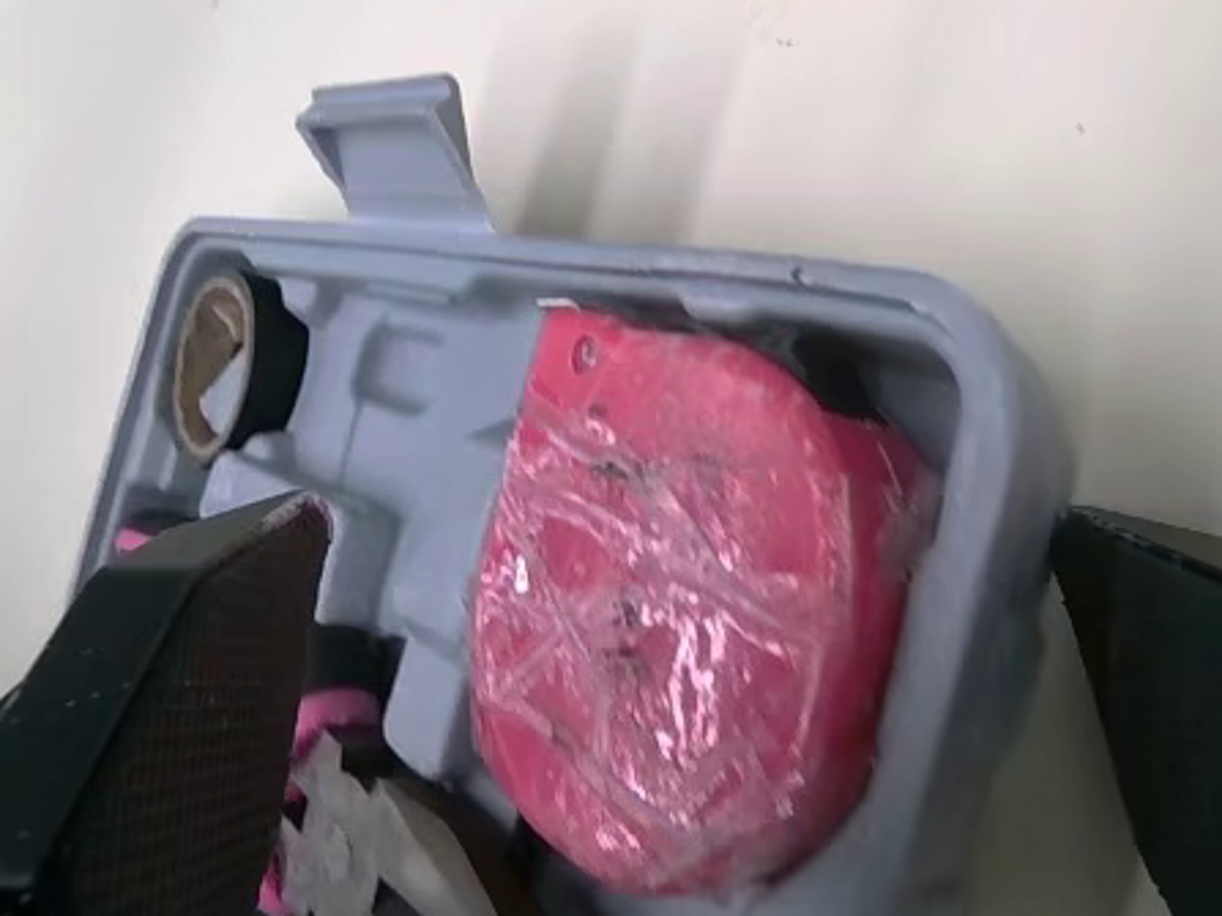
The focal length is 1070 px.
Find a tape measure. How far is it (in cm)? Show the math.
Pixel: (682, 613)
Opposite edges: (624, 889), (747, 348)
Size in pixels = √((747 − 624)² + (889 − 348)²) = 555 px
Actual size ≈ 5.2 cm
Distance from the camera = focal length × actual size ÷ size in pixels = 1070 × 5.2 ÷ 555 = 10.0 cm
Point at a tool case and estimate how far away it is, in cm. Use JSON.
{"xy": [982, 509], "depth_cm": 8.2}
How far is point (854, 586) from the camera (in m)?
0.087
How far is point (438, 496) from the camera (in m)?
0.157
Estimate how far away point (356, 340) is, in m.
0.180
